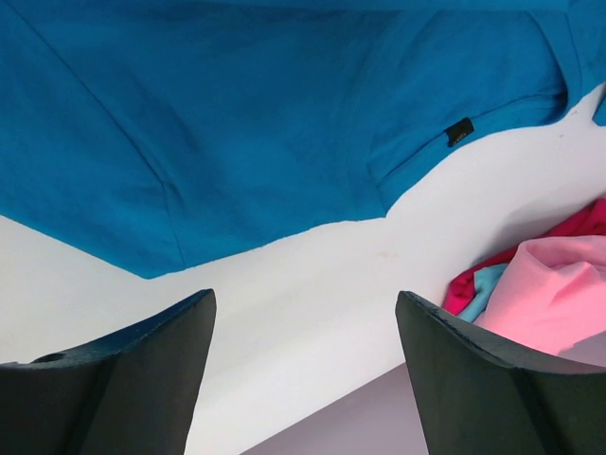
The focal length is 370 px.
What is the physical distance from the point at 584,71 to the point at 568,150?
0.09 meters

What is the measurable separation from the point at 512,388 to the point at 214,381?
29.5 cm

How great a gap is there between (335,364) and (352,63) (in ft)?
1.01

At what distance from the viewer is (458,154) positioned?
25.1cm

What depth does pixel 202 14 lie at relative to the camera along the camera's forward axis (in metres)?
0.14

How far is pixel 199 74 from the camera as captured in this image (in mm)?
149

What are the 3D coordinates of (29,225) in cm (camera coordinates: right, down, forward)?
(-11.6, -0.7, 15.6)

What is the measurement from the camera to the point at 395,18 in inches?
6.51

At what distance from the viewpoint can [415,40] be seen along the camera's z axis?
0.579 feet

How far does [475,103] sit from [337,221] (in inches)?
4.40

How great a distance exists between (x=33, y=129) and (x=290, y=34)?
108 millimetres

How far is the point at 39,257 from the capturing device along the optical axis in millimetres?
180

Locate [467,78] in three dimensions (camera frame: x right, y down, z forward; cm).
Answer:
(9.6, -9.3, 20.2)

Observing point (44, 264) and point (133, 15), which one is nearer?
point (133, 15)

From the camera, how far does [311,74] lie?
16.8 centimetres

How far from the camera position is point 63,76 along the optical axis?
0.13m

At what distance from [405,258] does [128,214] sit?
22.0 cm

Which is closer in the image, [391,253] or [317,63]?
[317,63]

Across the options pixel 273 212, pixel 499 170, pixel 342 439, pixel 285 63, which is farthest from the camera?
pixel 342 439

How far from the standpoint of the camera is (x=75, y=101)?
0.14m

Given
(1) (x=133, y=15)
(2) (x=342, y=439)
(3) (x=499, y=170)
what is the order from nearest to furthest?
(1) (x=133, y=15) < (3) (x=499, y=170) < (2) (x=342, y=439)

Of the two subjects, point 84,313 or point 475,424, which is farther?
point 84,313

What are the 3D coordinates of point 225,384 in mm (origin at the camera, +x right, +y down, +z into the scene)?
(-67, 131, 332)
